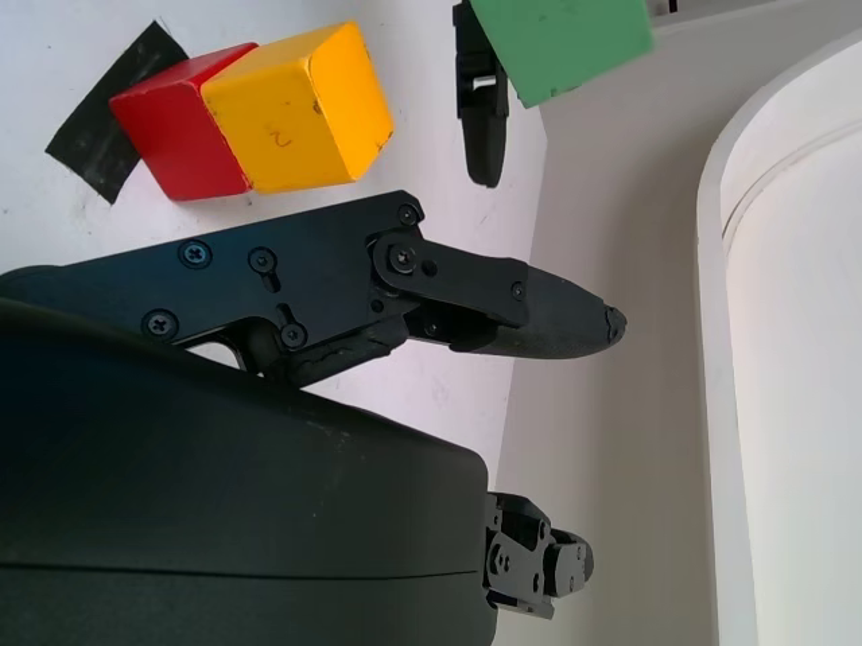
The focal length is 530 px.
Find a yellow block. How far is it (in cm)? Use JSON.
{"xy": [301, 113], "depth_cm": 18.2}
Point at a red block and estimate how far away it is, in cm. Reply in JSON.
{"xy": [163, 115], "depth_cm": 19.8}
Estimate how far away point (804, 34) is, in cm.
82.6
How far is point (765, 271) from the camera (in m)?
0.717
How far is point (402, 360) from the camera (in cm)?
44.6
